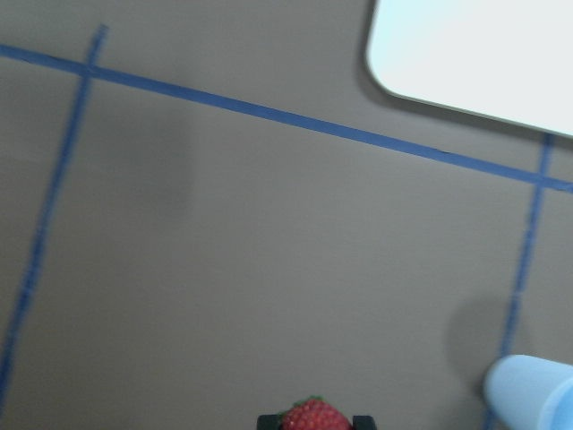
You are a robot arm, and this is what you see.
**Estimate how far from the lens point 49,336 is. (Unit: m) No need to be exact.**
0.32 m.

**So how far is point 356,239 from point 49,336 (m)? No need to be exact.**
0.26 m.

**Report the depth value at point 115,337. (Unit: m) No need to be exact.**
0.33 m.

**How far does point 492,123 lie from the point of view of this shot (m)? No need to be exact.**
0.37 m.

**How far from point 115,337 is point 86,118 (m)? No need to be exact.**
0.17 m.

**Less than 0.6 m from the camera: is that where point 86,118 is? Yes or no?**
Yes.

